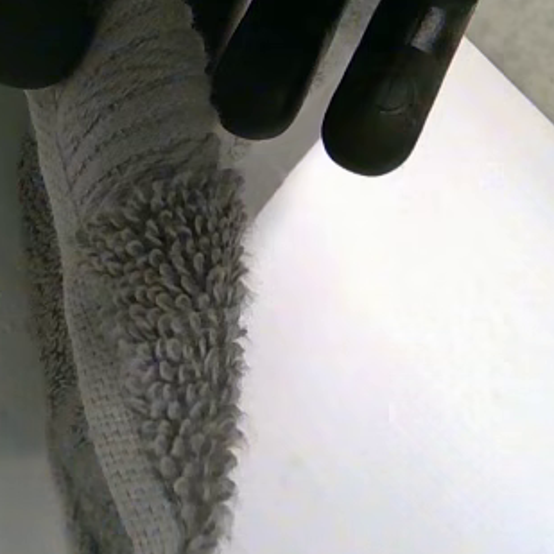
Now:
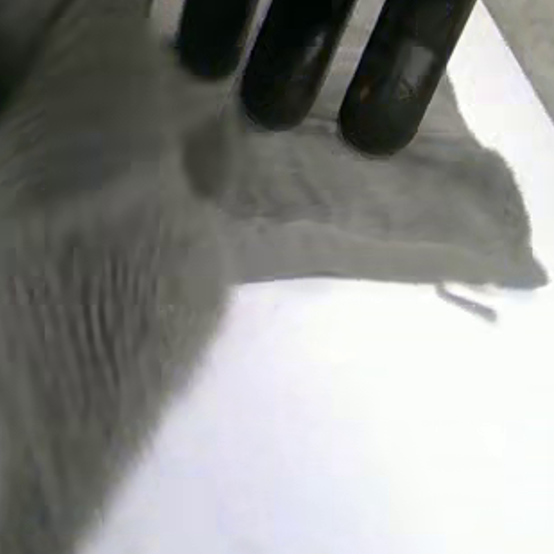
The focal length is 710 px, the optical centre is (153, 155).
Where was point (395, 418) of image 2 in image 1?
[404, 344]
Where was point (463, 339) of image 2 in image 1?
[447, 258]
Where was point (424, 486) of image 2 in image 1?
[448, 399]
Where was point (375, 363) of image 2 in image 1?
[372, 298]
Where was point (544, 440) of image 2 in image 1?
[546, 331]
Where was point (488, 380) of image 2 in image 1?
[480, 289]
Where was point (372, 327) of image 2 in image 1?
[360, 266]
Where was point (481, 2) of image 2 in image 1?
out of view
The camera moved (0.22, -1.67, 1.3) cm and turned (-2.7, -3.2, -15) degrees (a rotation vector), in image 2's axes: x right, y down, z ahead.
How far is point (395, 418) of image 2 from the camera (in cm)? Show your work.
In image 1: (404, 344)
Lens distortion: small
Without the rotation = (404, 344) rotated by (2.7, 3.2, 15) degrees = (391, 376)
Parallax in y = 376 - 418 = -42 px
Pixels from centre = 376 - 155 = 221 px
Depth = (focal length * move down - pixels from centre * move ahead) / parallax = (710 * (-1.67) - 221 * 1.3) / (-42) = (-1185.7 - 287.3) / (-42) = -1473 / (-42) = 35.1 cm
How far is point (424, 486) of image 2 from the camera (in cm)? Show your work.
In image 1: (448, 399)
Lens distortion: small
Without the rotation = (448, 399) rotated by (2.7, 3.2, 15) degrees = (419, 440)
Parallax in y = 440 - 486 = -46 px
Pixels from centre = 440 - 155 = 285 px
Depth = (focal length * move down - pixels from centre * move ahead) / parallax = (710 * (-1.67) - 285 * 1.3) / (-46) = (-1185.7 - 370.5) / (-46) = -1556.2 / (-46) = 33.8 cm
